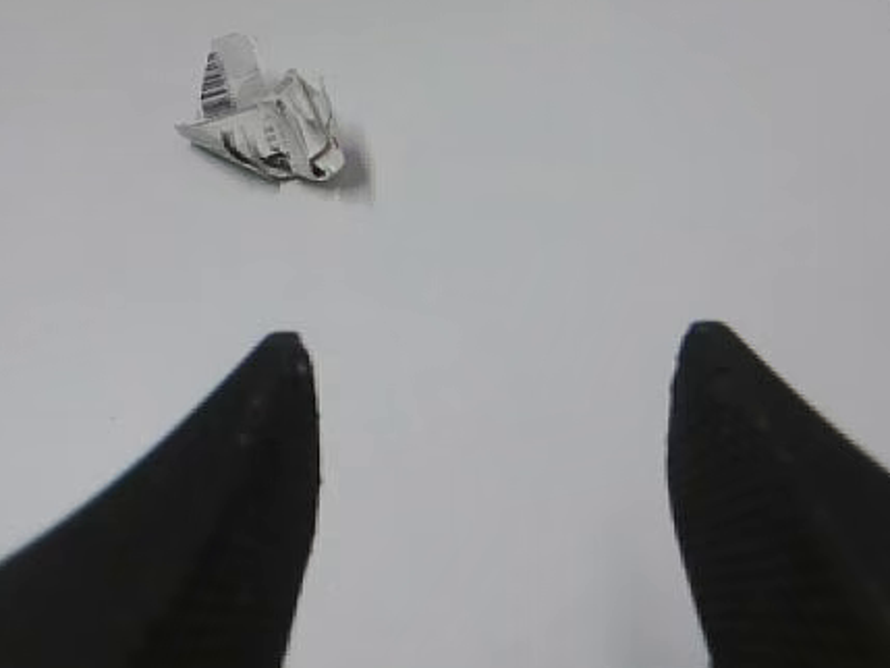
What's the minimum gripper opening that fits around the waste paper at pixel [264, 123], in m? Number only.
0.046
